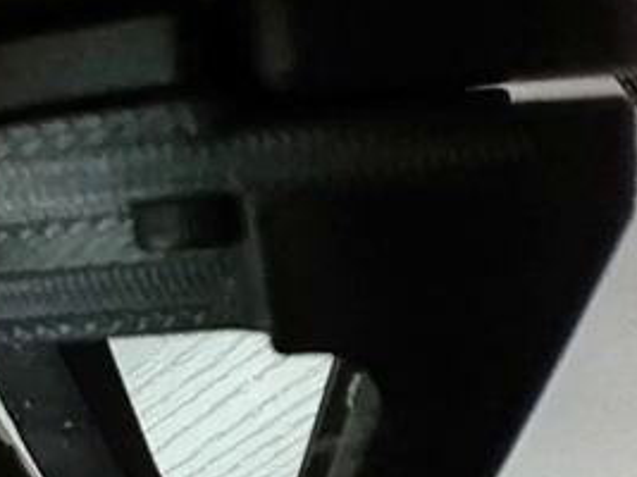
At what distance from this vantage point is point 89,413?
8.4cm

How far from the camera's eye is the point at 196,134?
0.044m

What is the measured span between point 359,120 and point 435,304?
0.012 meters

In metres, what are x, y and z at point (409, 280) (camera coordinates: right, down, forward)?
(0.005, 0.002, 0.048)

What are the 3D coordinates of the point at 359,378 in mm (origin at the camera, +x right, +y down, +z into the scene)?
(3, 9, 53)

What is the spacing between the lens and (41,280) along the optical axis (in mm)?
54

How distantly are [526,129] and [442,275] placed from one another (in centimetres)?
1.0

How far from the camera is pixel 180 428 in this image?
0.222m

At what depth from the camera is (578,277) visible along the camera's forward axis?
0.049 m

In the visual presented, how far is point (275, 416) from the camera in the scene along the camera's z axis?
21.8cm

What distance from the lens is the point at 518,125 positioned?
0.145 ft

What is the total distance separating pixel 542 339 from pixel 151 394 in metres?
0.187

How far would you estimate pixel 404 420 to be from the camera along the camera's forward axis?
0.053 m

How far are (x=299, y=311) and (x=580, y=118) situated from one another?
0.020m

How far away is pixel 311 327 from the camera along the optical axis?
50mm

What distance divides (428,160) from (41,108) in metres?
0.022

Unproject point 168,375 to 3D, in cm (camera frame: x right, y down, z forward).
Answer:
(-4.2, 3.8, 22.3)
